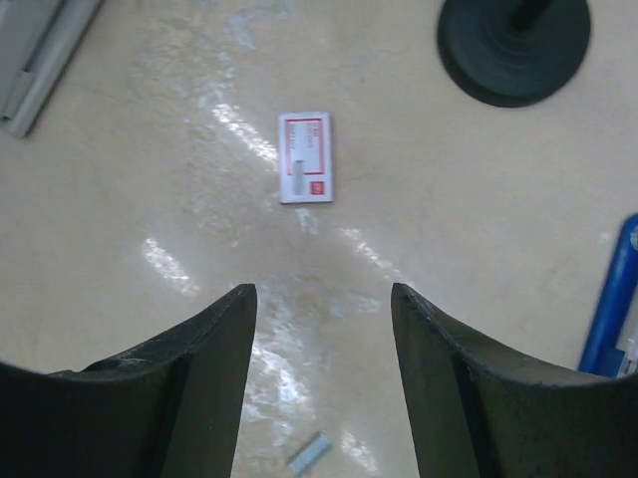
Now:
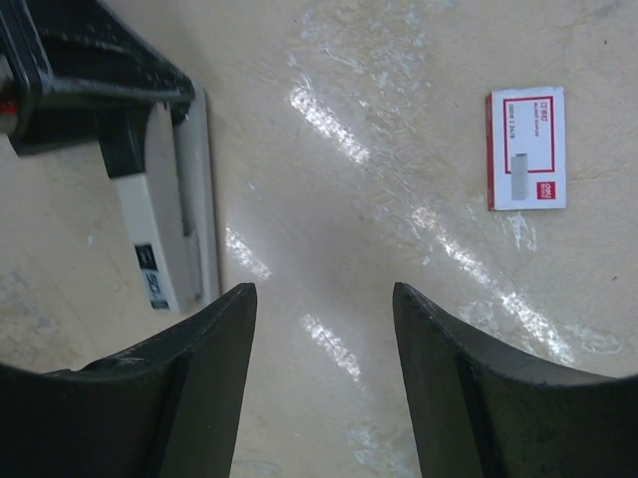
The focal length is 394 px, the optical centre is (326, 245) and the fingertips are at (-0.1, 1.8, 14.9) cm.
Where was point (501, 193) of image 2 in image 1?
[285, 190]
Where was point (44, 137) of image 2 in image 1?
out of view
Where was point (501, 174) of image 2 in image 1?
[285, 176]
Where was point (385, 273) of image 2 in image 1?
[204, 254]
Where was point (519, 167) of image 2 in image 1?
[298, 170]
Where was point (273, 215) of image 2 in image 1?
[113, 208]
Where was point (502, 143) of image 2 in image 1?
[285, 152]
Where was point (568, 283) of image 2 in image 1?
[340, 259]
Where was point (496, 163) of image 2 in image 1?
[282, 168]
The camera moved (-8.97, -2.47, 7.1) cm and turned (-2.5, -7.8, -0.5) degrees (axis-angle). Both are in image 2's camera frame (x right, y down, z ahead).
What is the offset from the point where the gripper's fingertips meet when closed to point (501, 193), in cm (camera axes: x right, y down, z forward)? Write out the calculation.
Match in image 1: (285, 190)
Lens distortion: small
Without the rotation = (285, 190) rotated by (2.5, 7.8, 0.5) degrees = (339, 173)
Disparity in x = 339 - 501 = -162 px
Pixels from centre = 339 - 326 = 13 px
Depth = (focal length * move right - pixels from centre * move ahead) / disparity = (394 * (-8.97) - 13 * 7.1) / (-162) = (-3534.18 - 92.3) / (-162) = -3626.48 / (-162) = 22.4 cm
Right of the camera = (x - centre x) * depth / focal length = (501 - 326) * 22.4 / 394 = 9.9 cm
Down from the camera = (y - centre y) * depth / focal length = (193 - 245) * 22.4 / 394 = -3.0 cm
From the fingertips = (right, down, depth) - fingertips = (9.9, -3.0, 22.4) - (-0.1, 1.8, 14.9) = (10.0, -4.8, 7.5) cm
Would closing now pinch that exact spot? no
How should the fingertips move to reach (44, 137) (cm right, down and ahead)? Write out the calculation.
Match in image 1: out of view, so can't triangulate
Estimated depth: about 21.7 cm
Right of the camera: about -15.8 cm
Down from the camera: about -6.0 cm
From the fingertips = (right, down, depth) - fingertips = (-15.8, -6.0, 21.7) - (-0.1, 1.8, 14.9) = (-15.7, -7.8, 6.8) cm
Would closing now pinch that exact spot? no
